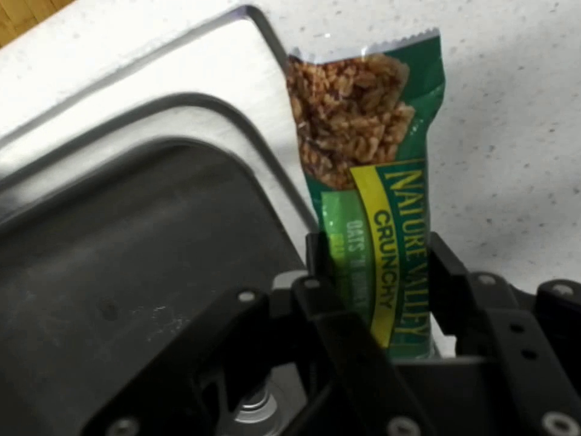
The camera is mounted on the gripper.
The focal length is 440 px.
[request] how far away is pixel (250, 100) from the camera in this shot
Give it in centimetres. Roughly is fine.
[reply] I'd say 24 cm.
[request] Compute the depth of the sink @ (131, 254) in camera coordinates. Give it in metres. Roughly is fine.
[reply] Roughly 0.42 m.
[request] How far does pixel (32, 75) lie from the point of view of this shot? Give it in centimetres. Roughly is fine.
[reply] Roughly 25 cm.
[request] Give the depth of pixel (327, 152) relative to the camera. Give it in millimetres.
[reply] The camera is 140 mm from pixel (327, 152).
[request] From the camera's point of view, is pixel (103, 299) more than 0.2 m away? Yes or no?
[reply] yes
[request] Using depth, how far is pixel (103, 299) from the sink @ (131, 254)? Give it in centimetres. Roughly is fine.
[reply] I'd say 6 cm.
